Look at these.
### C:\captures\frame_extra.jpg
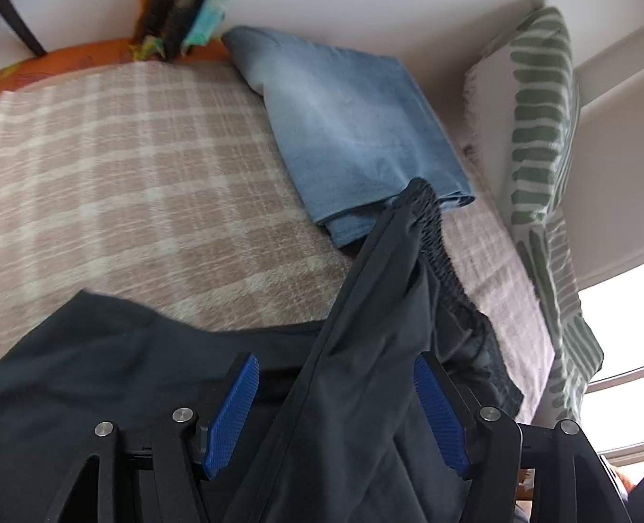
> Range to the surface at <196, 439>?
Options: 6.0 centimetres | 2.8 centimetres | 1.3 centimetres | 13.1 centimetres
6.0 centimetres
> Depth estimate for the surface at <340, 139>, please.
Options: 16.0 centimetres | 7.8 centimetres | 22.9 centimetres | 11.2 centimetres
22.9 centimetres
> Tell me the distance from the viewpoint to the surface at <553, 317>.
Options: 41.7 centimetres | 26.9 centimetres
41.7 centimetres
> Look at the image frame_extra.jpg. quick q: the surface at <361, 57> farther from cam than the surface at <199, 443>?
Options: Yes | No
Yes
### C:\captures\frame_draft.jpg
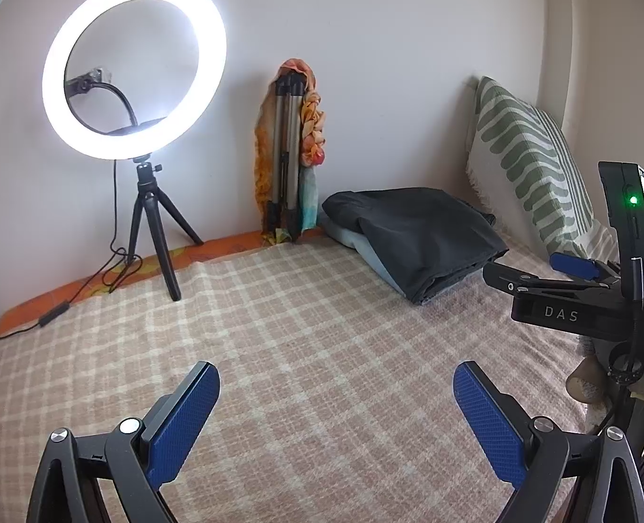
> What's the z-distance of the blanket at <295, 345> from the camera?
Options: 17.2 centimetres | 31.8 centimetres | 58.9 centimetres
31.8 centimetres
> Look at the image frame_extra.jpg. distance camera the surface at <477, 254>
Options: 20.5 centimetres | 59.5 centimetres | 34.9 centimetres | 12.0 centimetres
34.9 centimetres
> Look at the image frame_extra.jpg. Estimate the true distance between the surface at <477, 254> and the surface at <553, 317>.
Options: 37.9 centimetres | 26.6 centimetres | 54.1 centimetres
26.6 centimetres
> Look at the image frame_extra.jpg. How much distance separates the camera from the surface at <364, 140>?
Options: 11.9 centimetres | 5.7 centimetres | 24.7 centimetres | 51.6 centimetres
24.7 centimetres
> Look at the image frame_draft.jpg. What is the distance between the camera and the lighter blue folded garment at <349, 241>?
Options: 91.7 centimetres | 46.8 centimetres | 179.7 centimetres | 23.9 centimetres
46.8 centimetres
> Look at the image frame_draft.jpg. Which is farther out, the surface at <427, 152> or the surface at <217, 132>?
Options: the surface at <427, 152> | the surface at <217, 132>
the surface at <427, 152>
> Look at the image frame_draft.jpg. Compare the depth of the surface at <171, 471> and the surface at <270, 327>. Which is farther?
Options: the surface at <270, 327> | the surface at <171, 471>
the surface at <270, 327>
